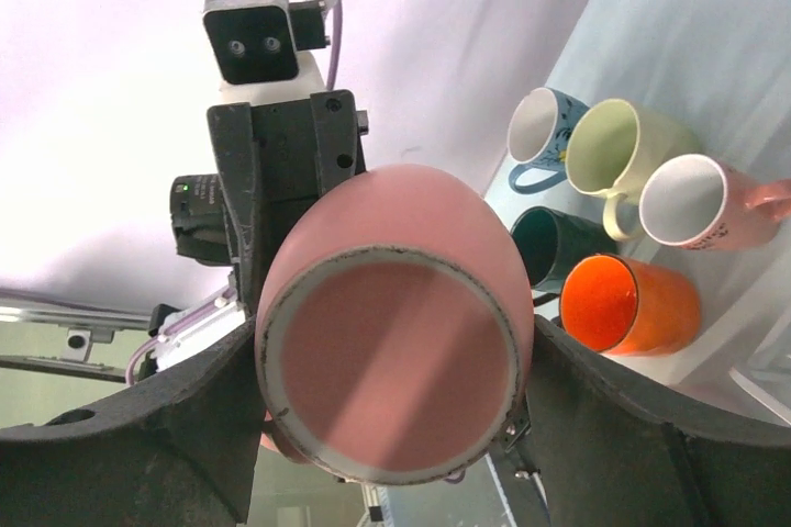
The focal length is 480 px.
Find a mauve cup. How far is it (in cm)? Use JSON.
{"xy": [396, 318], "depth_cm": 10.0}
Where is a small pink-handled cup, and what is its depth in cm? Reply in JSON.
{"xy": [710, 211], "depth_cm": 34.9}
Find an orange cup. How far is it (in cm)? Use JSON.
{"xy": [652, 329], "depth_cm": 38.1}
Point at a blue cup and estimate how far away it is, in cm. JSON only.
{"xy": [547, 114], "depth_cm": 49.0}
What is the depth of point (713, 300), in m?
0.401
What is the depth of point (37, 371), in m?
0.692
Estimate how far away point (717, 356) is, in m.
0.391
